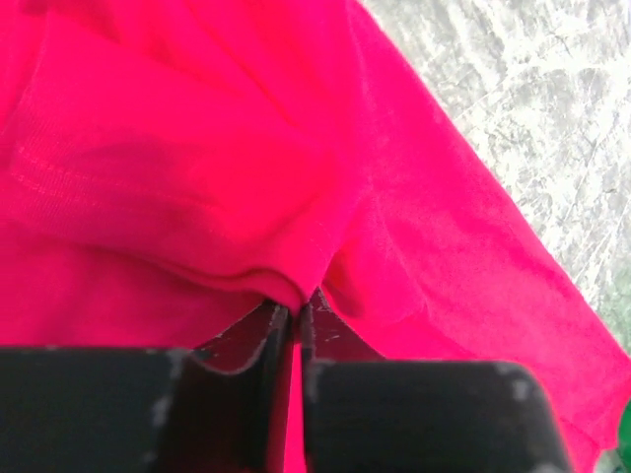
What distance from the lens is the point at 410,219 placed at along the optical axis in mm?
201

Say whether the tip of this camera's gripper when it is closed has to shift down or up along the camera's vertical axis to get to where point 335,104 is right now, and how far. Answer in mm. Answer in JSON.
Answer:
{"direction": "up", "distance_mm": 72}

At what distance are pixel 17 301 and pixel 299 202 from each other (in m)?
0.094

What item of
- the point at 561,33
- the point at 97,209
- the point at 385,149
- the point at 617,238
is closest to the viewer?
the point at 97,209

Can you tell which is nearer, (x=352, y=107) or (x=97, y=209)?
(x=97, y=209)

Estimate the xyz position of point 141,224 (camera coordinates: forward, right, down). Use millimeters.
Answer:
(123, -55, -5)

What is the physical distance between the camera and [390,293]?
7.21 inches

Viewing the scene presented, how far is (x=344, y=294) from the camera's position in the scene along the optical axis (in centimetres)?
17.4

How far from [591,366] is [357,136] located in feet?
1.194

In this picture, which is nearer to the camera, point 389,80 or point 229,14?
point 229,14

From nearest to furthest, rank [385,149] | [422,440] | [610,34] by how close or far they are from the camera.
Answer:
[422,440] → [385,149] → [610,34]

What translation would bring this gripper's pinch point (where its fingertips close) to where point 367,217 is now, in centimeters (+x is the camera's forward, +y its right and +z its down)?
(1.6, 2.9, -2.7)

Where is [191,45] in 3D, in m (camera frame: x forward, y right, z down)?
(0.123, -0.039, -0.062)

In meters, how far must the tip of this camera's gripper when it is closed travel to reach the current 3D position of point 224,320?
0.031

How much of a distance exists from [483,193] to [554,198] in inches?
4.46

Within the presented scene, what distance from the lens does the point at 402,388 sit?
0.032 metres

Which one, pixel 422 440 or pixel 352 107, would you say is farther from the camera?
pixel 352 107

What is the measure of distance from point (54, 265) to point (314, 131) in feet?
0.332

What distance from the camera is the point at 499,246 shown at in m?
0.248

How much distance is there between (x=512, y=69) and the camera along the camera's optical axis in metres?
0.239

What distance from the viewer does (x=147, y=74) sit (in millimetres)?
117

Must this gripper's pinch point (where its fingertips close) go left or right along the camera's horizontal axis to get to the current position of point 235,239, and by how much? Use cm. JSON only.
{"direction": "left", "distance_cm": 2.2}

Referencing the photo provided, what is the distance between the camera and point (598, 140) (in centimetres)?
32.0

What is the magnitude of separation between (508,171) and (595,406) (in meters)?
0.302

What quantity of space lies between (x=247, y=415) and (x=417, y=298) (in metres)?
0.161

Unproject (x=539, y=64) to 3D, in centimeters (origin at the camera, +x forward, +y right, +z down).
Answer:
(25.4, 15.0, -11.6)

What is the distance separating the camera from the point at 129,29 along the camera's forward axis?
0.374 ft
